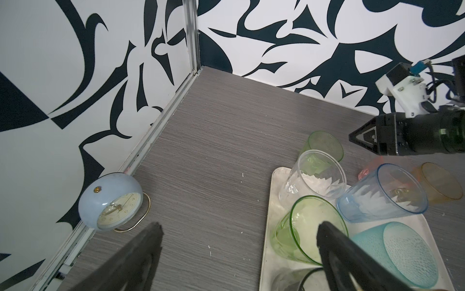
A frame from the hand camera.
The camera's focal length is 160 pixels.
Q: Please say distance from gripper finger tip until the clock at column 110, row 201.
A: 257 millimeters
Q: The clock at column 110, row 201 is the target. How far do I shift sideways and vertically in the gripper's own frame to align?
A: 198 millimeters to the left; 107 millimeters down
